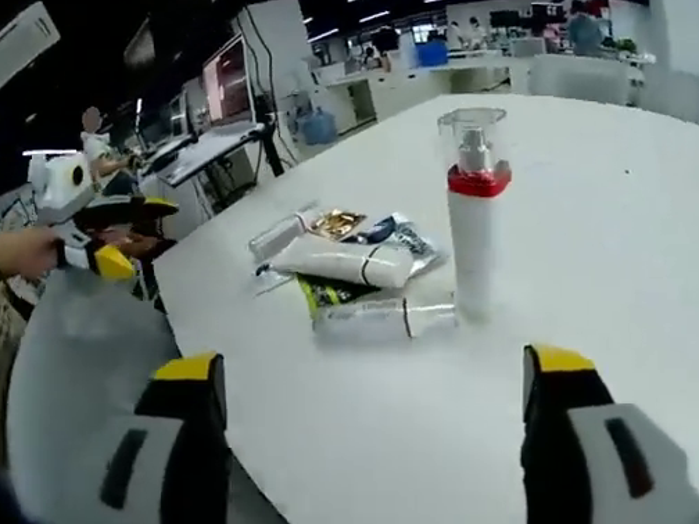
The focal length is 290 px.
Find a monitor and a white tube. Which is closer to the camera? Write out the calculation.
Monitor: pixel (226, 74), depth ~ 62.7 cm
White tube: pixel (383, 266), depth ~ 27.5 cm
Comparison: 27.5 < 62.7
Closer to the camera: white tube
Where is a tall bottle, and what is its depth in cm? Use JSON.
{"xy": [479, 171], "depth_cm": 17.0}
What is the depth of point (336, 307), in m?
0.248
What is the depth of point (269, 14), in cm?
364.5
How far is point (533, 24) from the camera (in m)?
3.289
